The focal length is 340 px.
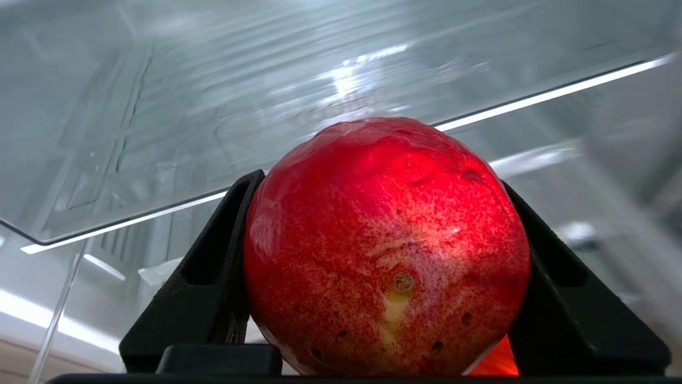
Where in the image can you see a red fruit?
(386,250)

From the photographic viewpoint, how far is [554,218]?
0.34m
